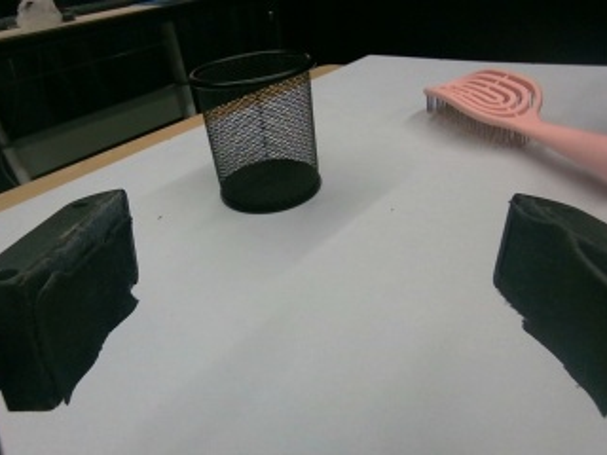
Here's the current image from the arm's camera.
The cup measures 7.6 cm across.
Physically, the cup is about 12.6 cm in length.
In camera coordinates, the cup has a depth of 27.7 cm.
